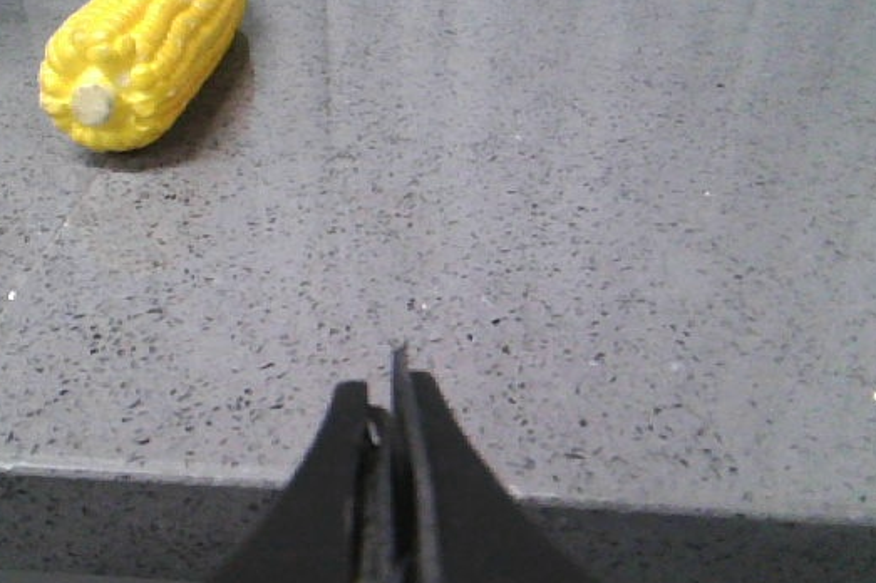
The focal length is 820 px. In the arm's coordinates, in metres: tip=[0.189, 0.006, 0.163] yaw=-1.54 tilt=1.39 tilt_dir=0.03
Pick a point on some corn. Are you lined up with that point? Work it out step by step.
Corn: pixel (146, 44)
Spot straight below the gripper: below the image
Error right in the image ≈ -0.077 m
Error up in the image ≈ 0.182 m
Image right, in the arm's axes = (cos(yaw), sin(yaw)) = (cos(-1.54), sin(-1.54)) = (0.031, -1.000)
Image up, in the arm's axes = (-sin(yaw), cos(yaw)) = (1.000, 0.031)
Move = error right × image right + error up × image up = -0.077 × (0.031, -1.000) + 0.182 × (1.000, 0.031) = (0.180, 0.083) m
New position = tip + move = (0.189, 0.006) + (0.180, 0.083) = (0.369, 0.089) m
Length of the move = √(0.180² + 0.083²) = 0.198 m
Lined up (within 0.02 m)? 0.198 ≥ 0.02, so no
